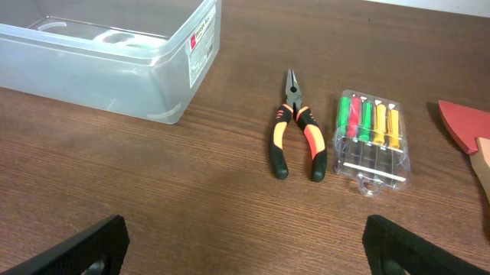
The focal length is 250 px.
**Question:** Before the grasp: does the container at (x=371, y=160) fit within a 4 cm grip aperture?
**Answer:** no

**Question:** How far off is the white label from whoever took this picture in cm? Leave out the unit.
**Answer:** 26.4

